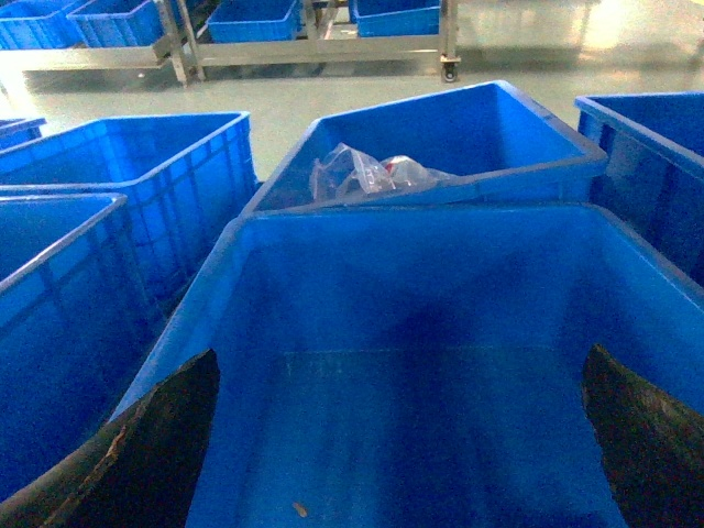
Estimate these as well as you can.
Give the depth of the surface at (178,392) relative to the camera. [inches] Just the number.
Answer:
3.4
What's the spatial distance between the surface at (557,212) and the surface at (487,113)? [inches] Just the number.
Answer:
17.9
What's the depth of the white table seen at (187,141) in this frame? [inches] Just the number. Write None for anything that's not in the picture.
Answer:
None
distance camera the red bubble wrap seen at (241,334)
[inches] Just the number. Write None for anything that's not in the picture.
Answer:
None
